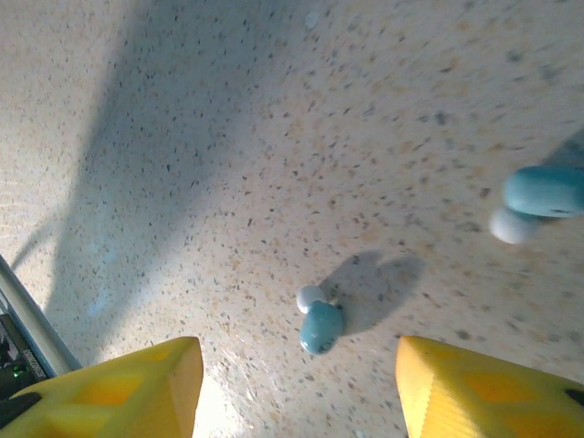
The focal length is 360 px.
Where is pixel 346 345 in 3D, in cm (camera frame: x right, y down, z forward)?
(2.2, 5.1, 14.7)

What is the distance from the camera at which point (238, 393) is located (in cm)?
18.6

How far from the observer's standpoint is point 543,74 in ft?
0.344

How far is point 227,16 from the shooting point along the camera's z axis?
18.1cm

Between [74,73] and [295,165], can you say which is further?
[74,73]

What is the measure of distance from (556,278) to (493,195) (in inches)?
1.19

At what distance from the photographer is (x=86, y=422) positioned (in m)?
0.058

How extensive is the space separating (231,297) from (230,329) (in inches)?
0.68

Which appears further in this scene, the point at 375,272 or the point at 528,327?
the point at 375,272

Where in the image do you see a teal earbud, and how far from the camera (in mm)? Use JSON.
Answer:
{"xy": [318, 324], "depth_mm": 140}

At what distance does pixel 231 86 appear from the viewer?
18.1cm

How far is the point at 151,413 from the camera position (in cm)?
6.4

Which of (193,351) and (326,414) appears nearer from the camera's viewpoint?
(193,351)

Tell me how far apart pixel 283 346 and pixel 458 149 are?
113mm

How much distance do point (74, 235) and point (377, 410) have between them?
0.893 feet

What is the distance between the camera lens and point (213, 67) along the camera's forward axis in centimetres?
18.8

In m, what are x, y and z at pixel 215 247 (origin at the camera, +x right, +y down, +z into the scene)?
(-0.042, 0.013, 0.192)

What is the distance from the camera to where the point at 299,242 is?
15.9 cm
